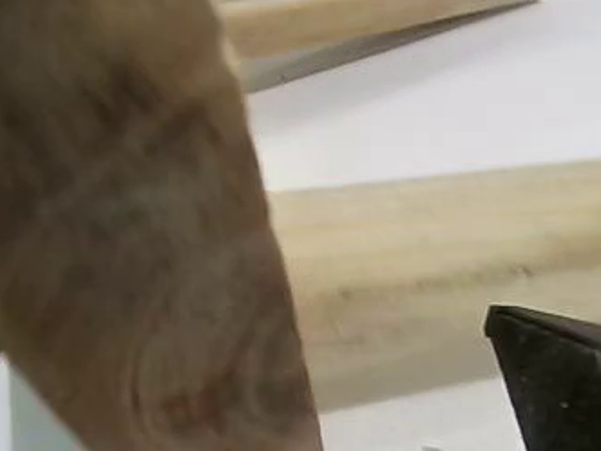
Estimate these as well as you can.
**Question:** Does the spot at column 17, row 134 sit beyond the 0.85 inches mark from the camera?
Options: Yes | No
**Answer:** Yes

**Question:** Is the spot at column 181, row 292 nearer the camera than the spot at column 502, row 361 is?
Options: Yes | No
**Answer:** Yes

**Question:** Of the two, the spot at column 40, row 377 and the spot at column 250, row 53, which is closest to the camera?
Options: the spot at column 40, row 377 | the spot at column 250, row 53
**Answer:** the spot at column 40, row 377

